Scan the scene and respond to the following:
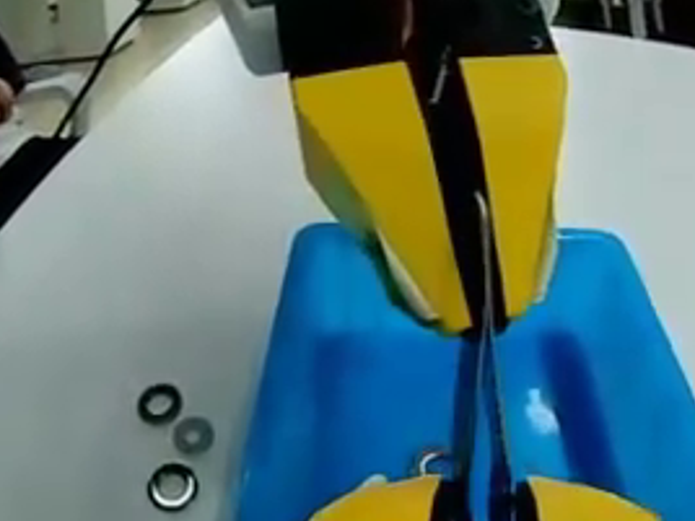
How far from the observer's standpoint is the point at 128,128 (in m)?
0.406

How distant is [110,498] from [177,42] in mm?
3428

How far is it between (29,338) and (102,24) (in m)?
3.363

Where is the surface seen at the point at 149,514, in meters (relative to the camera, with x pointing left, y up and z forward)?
(0.073, -0.086, 0.167)

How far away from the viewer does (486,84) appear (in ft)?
0.303

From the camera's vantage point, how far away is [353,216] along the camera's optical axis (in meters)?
0.094

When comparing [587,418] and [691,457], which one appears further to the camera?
[587,418]

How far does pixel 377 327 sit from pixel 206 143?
22.0 centimetres

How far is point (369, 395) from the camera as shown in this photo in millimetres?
204

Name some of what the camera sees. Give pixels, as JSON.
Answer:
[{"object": "thin tweezers", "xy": [486, 351]}]

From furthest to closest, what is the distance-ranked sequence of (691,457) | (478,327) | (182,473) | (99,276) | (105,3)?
(105,3) → (99,276) → (182,473) → (691,457) → (478,327)

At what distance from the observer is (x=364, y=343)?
221 mm

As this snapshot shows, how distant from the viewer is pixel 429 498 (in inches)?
3.84

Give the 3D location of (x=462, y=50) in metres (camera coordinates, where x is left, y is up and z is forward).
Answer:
(-0.020, 0.039, 0.095)

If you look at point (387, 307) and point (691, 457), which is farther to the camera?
point (387, 307)

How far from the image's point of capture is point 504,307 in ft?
0.285

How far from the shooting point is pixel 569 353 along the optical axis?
0.677 ft

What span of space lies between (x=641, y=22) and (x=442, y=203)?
232.7cm
